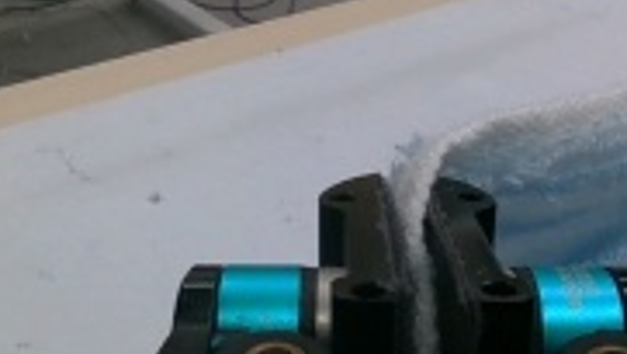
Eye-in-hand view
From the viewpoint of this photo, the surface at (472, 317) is 8.0cm away.
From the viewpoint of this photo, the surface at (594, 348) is 7.3cm away.
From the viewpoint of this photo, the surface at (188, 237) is 30.1cm away.
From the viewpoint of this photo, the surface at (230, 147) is 35.5cm away.
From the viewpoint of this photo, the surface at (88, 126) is 36.9cm away.
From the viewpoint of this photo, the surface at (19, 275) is 28.3cm away.
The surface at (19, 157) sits 34.7cm from the camera.
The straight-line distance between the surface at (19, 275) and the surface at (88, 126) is 10.6cm.
